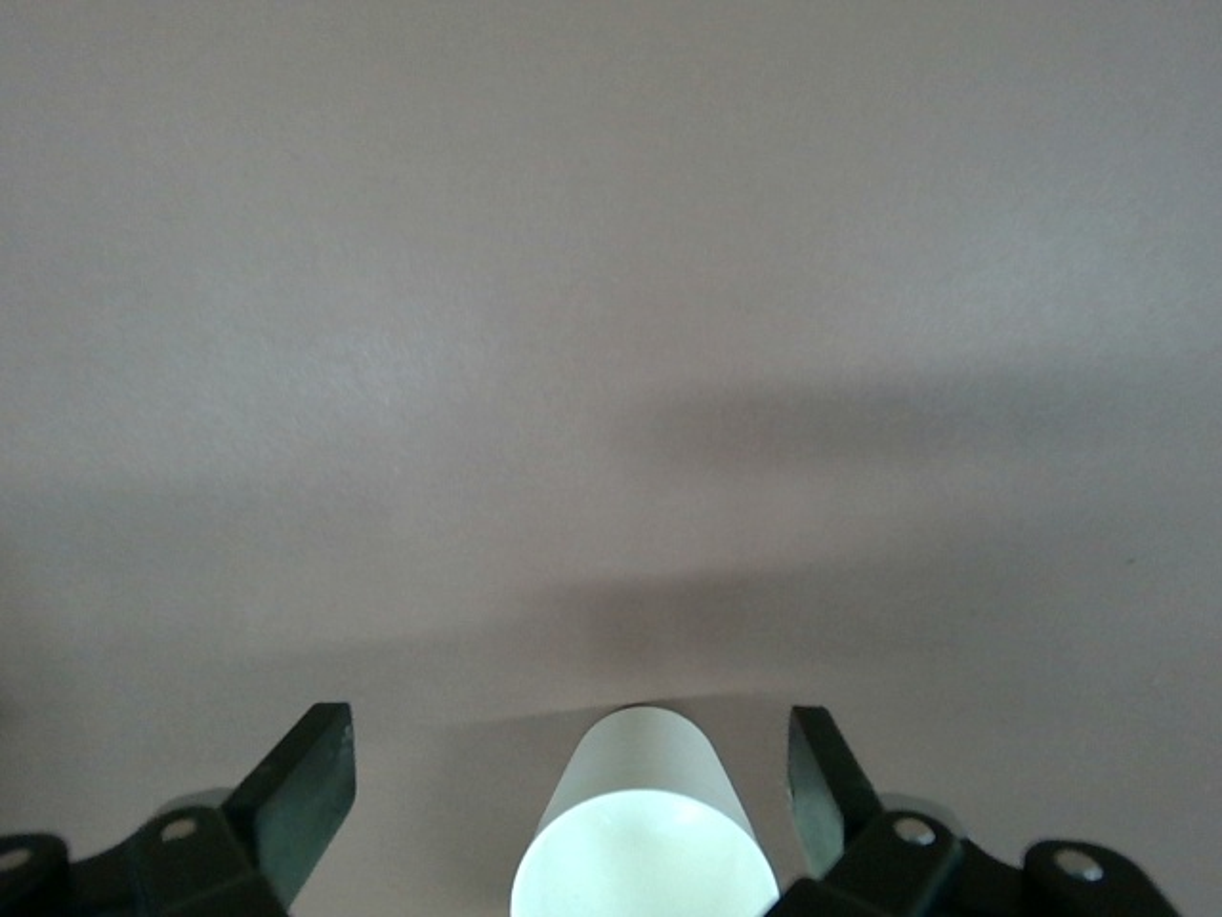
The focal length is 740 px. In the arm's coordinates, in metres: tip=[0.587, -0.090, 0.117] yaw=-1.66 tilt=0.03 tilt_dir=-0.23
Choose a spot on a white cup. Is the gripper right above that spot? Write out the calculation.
White cup: at (646, 824)
Spot straight below the gripper: (589, 610)
Gap right in the image ≈ 0.020 m
Gap up in the image ≈ -0.089 m
Image right, in the arm's axes = (cos(yaw), sin(yaw)) = (cos(-1.66), sin(-1.66)) = (-0.089, -0.996)
Image up, in the arm's axes = (-sin(yaw), cos(yaw)) = (0.996, -0.089)
Move = gap right * image right + gap up * image up = 0.020 * (-0.089, -0.996) + (-0.089) * (0.996, -0.089) = (-0.090, -0.012) m
New position = tip + move = (0.587, -0.090) + (-0.090, -0.012) = (0.497, -0.102) m
Distance to move = sqrt((-0.090)^2 + (-0.012)^2) = 0.091 m
Lined up (within 0.02 m)? 0.091 >= 0.02, so no
